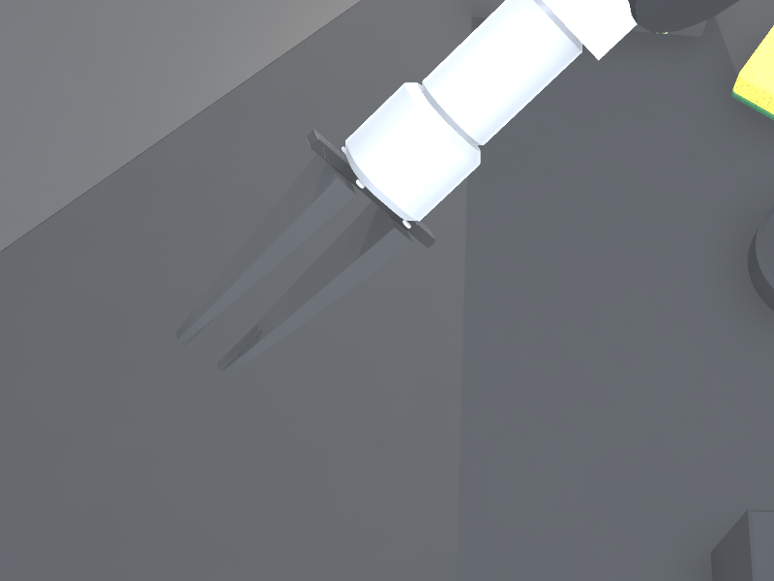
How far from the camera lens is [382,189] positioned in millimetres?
655

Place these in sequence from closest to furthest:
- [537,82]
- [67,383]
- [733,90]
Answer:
[537,82] < [67,383] < [733,90]

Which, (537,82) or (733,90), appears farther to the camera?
(733,90)

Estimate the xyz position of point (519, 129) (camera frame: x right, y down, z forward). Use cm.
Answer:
(10.7, -13.0, 110.5)

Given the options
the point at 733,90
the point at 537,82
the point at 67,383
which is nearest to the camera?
the point at 537,82

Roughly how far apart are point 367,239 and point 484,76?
0.103m

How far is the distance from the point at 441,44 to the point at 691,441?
38.8 centimetres

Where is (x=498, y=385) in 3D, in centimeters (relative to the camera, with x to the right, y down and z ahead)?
(8.3, 7.1, 101.6)

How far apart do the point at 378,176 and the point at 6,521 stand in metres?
0.477

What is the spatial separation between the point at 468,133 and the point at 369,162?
0.050 m

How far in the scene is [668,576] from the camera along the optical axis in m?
0.956

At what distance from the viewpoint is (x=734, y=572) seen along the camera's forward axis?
0.885 m

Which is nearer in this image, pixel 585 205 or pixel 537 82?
pixel 537 82

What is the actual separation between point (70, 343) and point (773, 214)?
0.540m

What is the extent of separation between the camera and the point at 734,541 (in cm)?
88.7

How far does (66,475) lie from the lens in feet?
3.259

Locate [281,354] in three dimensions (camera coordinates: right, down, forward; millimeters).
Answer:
(-80, 48, 1029)

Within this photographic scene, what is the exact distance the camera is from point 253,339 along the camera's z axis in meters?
0.709

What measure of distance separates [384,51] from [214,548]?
434mm

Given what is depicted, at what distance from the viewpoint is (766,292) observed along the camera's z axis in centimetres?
102.3

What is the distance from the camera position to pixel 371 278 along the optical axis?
105.3cm

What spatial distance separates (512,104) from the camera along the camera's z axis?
2.136 ft
